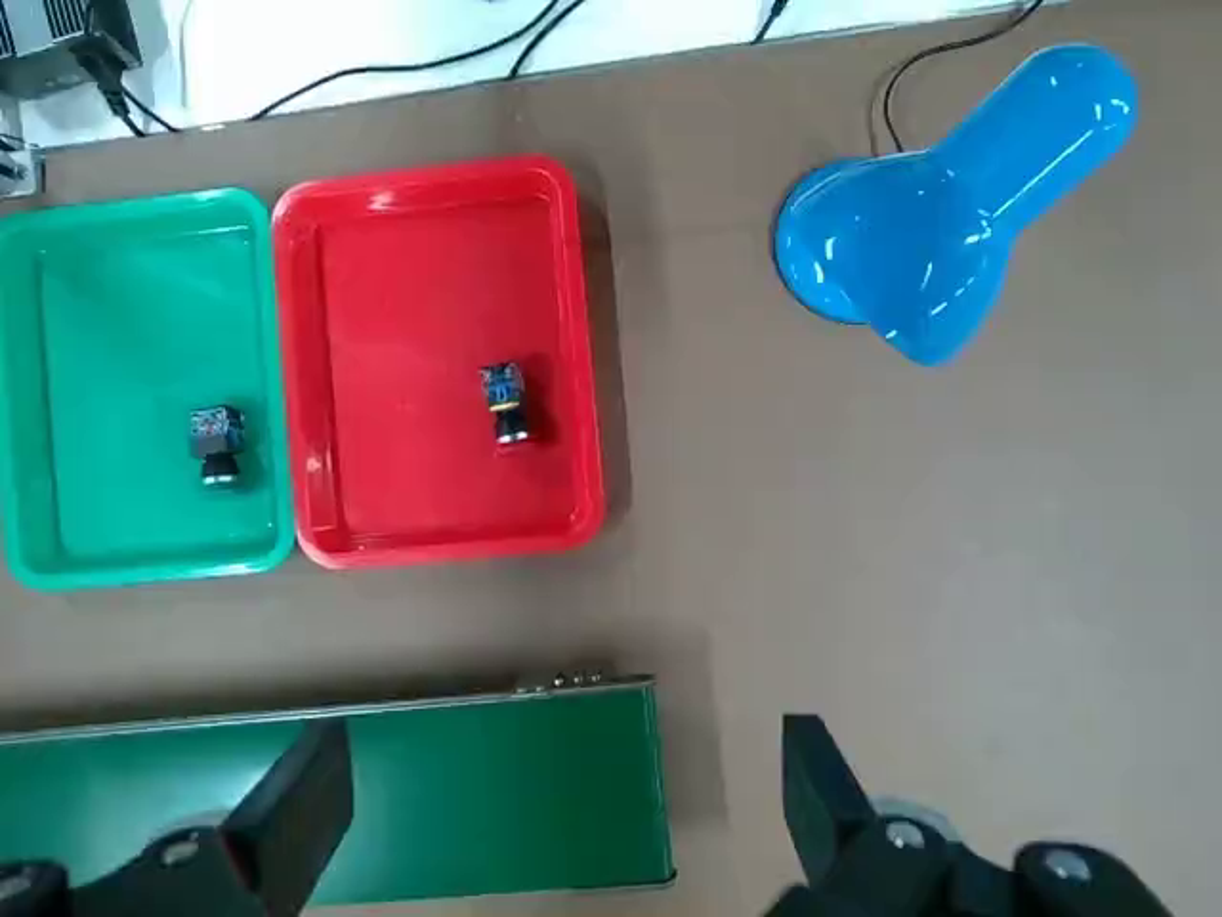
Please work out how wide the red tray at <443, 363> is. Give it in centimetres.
26.6
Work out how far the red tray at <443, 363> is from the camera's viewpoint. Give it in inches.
25.6
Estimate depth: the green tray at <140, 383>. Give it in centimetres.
66.6
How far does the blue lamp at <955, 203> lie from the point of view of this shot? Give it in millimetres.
319
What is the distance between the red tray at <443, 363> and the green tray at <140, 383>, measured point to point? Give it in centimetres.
28.1
